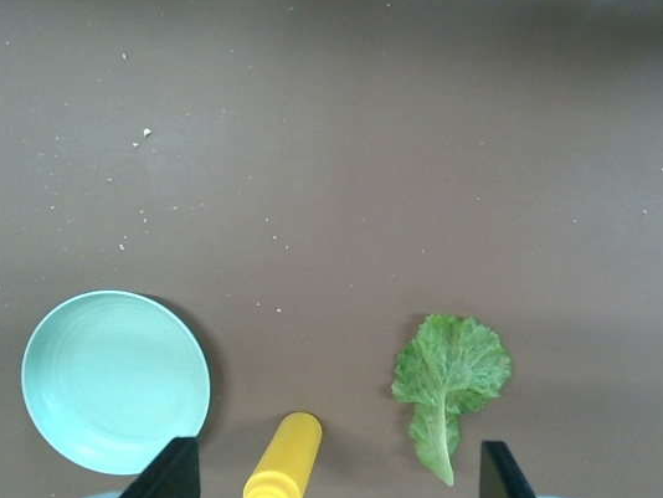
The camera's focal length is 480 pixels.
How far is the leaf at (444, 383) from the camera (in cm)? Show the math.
Physical span ≈ 14.2 cm
Edge pixels: (414, 441), (478, 321)
Span in the image = √((478 − 414)² + (441 − 321)²) = 136 px
Depth = focal length × physical span / span in the image = 480 × 14.2 / 136 = 50.1 cm
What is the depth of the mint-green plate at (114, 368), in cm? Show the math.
Physical span ≈ 19.1 cm
Edge pixels: (38, 429), (188, 330)
Span in the image = √((188 − 38)² + (429 − 330)²) = 180 px
Depth = focal length × physical span / span in the image = 480 × 19.1 / 180 = 50.9 cm
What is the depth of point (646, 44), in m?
0.472
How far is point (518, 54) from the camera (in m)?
0.475
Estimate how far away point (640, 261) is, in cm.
49.6
